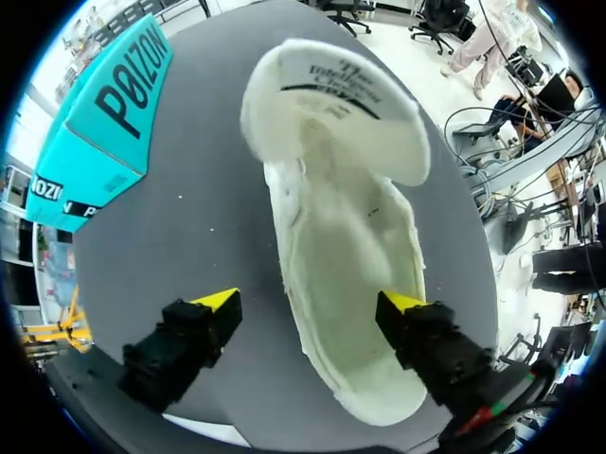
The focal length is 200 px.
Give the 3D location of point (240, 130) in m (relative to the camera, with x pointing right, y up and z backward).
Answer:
(-0.080, 0.111, -0.214)

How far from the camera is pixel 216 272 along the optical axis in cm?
18.4

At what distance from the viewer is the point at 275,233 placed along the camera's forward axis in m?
0.191

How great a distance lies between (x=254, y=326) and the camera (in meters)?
0.174

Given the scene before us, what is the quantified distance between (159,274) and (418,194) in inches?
12.33

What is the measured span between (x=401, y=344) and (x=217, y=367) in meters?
0.201

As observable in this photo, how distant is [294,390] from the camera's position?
0.159 m

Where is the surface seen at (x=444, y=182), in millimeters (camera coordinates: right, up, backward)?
(173, 51, -203)

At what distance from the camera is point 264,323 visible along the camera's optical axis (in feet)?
0.574

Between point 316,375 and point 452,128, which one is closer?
point 316,375

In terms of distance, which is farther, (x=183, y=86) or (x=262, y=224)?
(x=183, y=86)

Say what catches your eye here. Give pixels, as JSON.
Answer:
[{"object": "sneaker", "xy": [346, 246]}, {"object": "shoebox", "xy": [104, 105]}]

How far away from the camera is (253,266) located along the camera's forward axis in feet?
0.608

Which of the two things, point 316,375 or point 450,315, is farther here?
point 316,375

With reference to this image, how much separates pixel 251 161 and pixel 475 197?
106.9 centimetres

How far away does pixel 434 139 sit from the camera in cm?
21.5

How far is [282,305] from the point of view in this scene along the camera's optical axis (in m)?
0.178

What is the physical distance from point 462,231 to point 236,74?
394 millimetres
